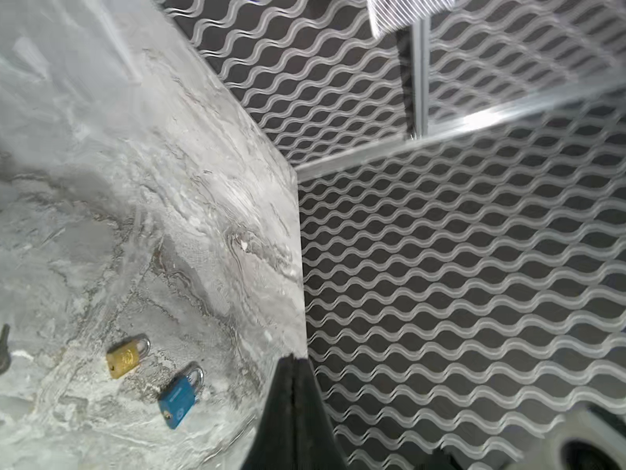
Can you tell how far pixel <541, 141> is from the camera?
Close to 667 millimetres.
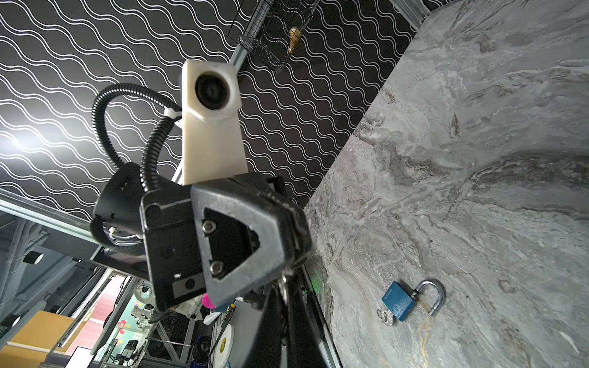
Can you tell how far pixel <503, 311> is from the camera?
Close to 216 millimetres.
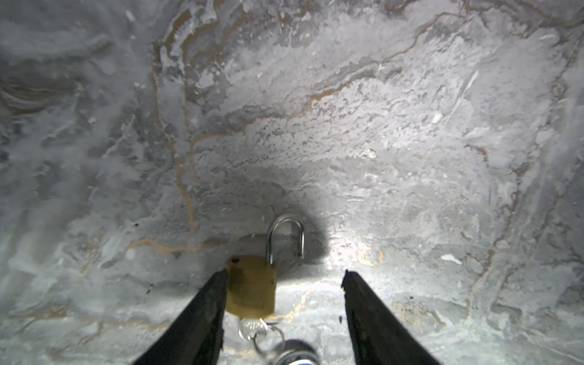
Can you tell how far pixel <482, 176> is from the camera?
Close to 116 millimetres.
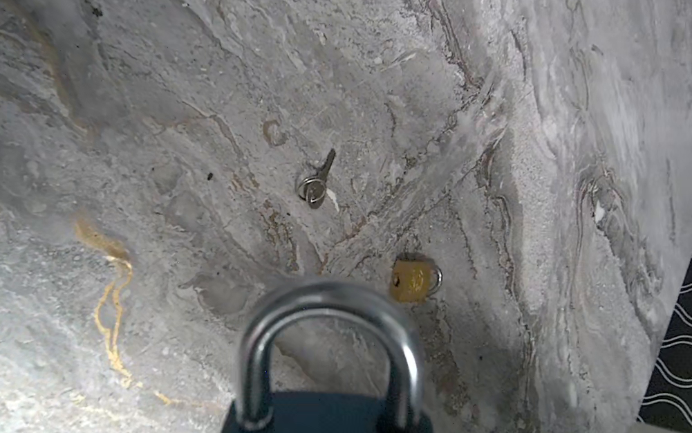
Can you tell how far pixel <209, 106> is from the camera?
Close to 208 millimetres.
